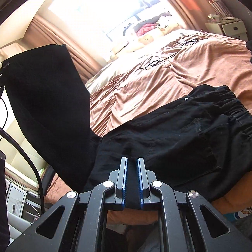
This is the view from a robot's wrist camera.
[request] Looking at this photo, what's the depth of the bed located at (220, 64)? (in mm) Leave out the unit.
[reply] 315
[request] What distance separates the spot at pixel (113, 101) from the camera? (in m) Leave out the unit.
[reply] 0.749
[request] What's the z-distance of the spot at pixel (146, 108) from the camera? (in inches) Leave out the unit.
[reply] 18.0
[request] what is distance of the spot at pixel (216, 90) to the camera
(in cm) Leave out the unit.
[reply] 20.5
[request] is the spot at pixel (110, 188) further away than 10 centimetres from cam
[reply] No.
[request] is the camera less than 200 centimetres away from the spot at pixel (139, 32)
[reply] Yes.
